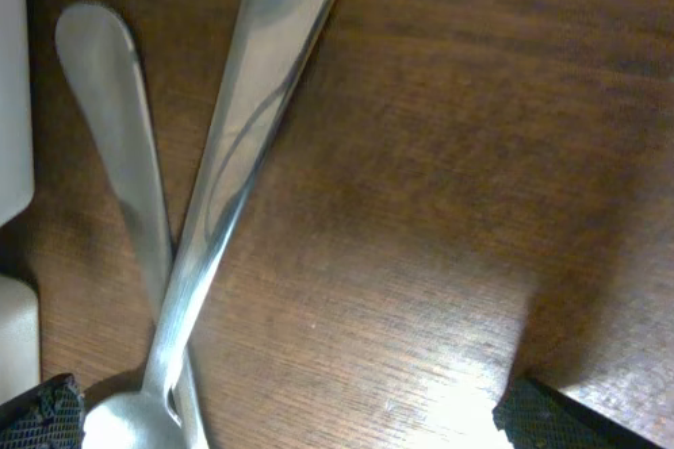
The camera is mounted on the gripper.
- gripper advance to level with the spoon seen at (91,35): 0.032 m
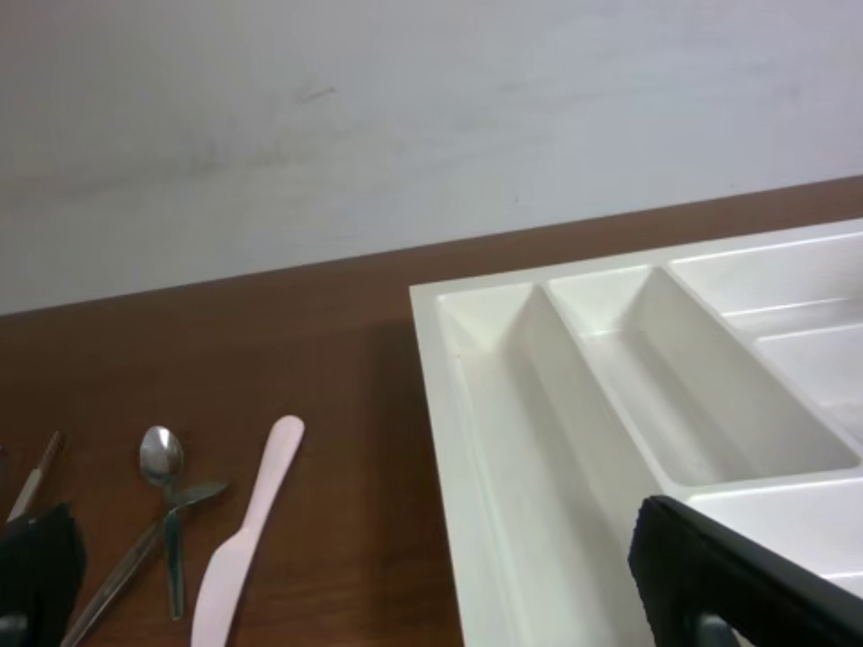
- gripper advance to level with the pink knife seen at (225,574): 0.142 m
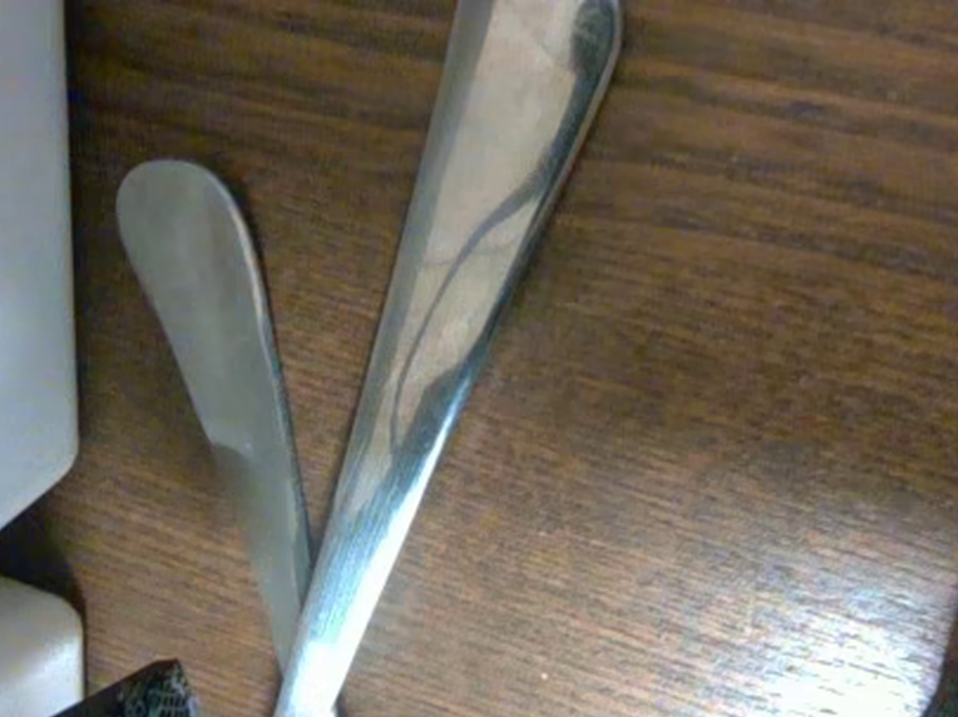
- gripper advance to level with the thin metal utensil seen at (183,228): 0.029 m
